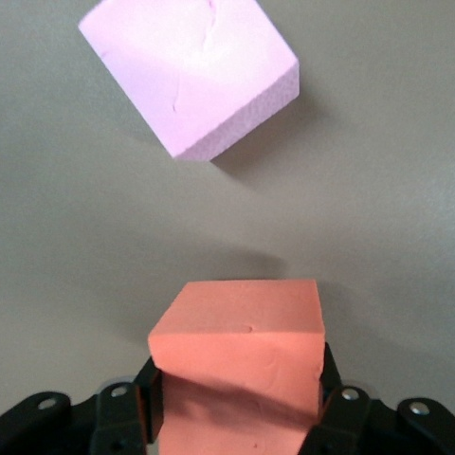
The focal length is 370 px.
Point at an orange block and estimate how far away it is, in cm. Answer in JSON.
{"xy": [236, 346], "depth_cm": 12.8}
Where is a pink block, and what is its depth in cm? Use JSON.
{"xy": [206, 68], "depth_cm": 13.6}
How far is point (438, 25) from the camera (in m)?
0.182
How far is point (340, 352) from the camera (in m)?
0.216
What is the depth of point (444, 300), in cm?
20.6
